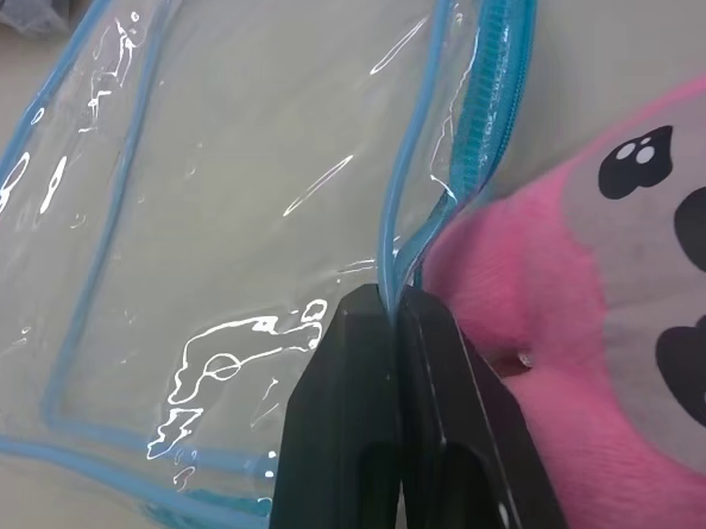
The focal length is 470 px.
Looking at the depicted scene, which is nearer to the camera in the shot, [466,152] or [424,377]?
[424,377]

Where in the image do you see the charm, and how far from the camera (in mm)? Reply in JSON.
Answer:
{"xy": [524, 359], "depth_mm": 98}

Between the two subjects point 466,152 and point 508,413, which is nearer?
point 508,413

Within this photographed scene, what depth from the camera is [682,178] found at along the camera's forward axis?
0.08m

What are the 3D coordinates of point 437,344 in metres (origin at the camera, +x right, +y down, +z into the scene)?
(0.013, 0.012, 0.071)

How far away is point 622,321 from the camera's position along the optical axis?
80 millimetres

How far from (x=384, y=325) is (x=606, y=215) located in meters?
0.05

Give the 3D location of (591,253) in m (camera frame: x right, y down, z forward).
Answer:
(0.046, -0.002, 0.089)

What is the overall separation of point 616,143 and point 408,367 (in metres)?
0.07

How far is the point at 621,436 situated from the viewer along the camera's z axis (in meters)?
0.07

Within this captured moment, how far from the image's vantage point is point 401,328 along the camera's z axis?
0.08m

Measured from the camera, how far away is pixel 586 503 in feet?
0.23

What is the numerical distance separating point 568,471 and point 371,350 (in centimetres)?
3.8

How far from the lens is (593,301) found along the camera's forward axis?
0.281 ft

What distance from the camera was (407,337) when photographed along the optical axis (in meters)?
0.07

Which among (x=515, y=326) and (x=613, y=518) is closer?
(x=613, y=518)

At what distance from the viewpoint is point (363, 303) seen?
0.08 m

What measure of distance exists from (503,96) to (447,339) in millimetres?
64
